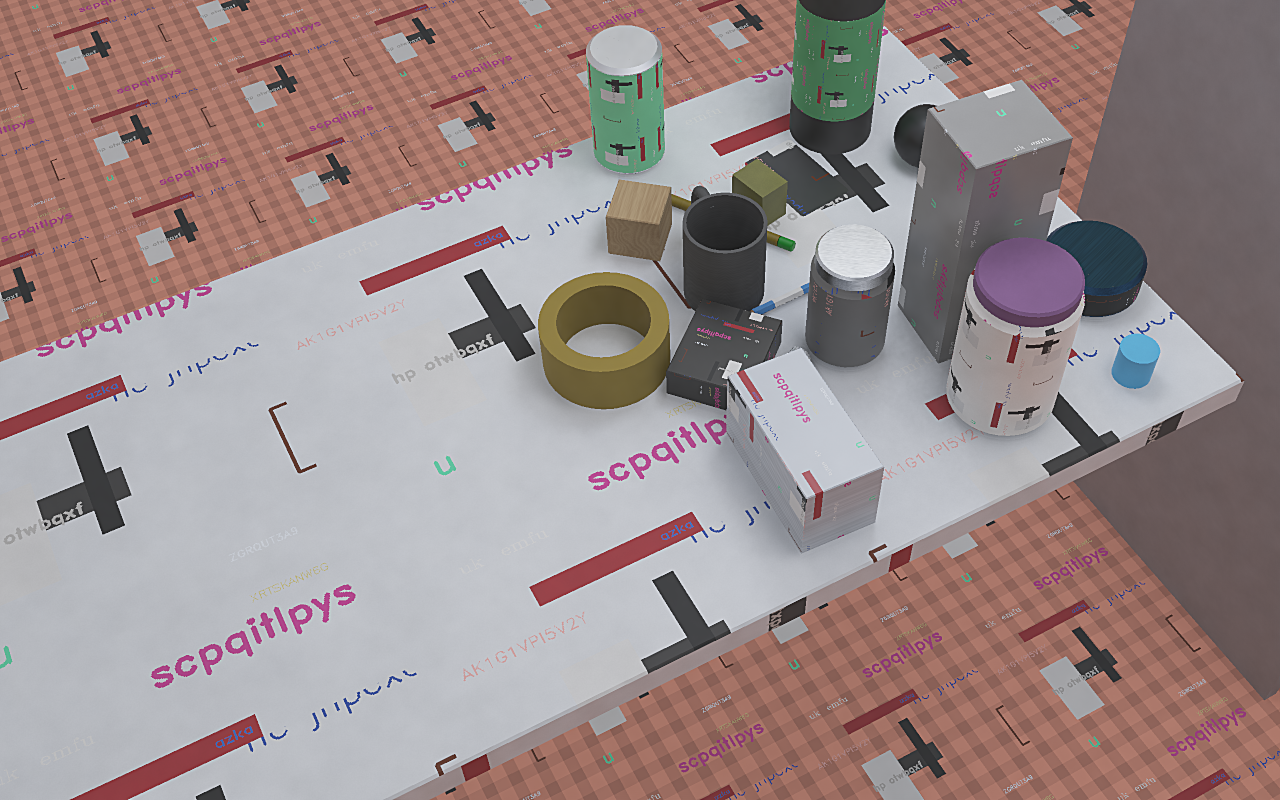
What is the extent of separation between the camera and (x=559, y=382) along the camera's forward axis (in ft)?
3.881

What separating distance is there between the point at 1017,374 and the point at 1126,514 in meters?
1.107

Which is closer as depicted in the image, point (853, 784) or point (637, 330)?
point (637, 330)

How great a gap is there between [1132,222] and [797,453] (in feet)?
3.086

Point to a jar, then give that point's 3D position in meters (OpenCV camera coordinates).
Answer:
(1015, 335), at (0.269, -0.046, 1.058)

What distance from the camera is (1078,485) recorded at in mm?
2189

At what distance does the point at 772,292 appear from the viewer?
1.257 metres

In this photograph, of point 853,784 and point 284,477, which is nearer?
point 284,477

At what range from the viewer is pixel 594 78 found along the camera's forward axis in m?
1.275

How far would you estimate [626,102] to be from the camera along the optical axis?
4.200 ft

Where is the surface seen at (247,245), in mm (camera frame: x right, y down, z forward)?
(-679, -267, 2559)

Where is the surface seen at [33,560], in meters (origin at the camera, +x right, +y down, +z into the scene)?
(-0.458, 0.121, 1.118)

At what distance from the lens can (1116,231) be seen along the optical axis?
48.77 inches

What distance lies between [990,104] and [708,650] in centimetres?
44.5

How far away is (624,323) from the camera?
4.060ft

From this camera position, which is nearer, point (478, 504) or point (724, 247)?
point (478, 504)

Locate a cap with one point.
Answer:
(1135, 361)

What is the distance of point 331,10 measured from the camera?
9.687 ft

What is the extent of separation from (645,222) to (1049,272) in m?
0.348
